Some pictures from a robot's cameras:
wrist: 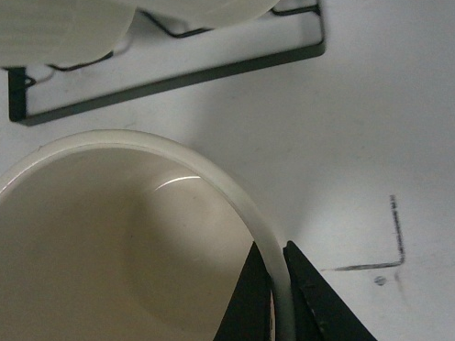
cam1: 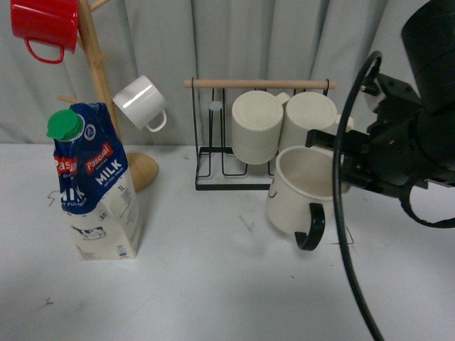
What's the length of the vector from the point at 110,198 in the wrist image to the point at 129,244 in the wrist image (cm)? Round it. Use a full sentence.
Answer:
In the real scene, the point at 110,198 in the wrist image and the point at 129,244 in the wrist image are separated by 3 centimeters, point to point.
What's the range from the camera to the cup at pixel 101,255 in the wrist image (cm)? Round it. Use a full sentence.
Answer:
Relative to the camera, the cup at pixel 101,255 in the wrist image sits at a depth of 15 centimeters.
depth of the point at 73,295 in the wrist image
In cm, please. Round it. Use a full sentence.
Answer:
Relative to the camera, the point at 73,295 in the wrist image sits at a depth of 13 centimeters.
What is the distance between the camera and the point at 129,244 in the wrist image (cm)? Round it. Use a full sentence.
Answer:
The estimated depth of the point at 129,244 in the wrist image from the camera is 16 centimeters.
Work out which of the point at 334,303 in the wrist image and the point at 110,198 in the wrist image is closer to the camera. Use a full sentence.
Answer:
The point at 334,303 in the wrist image and the point at 110,198 in the wrist image differ in depth, and the closer of them is the point at 334,303 in the wrist image.
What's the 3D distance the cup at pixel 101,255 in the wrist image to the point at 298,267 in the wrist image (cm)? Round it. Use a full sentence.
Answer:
As the crow flies, the cup at pixel 101,255 in the wrist image to the point at 298,267 in the wrist image is 9 centimeters.
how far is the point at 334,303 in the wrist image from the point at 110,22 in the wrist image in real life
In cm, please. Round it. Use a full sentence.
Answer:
A straight line from the point at 110,22 in the wrist image to the point at 334,303 in the wrist image would be 14 centimeters long.
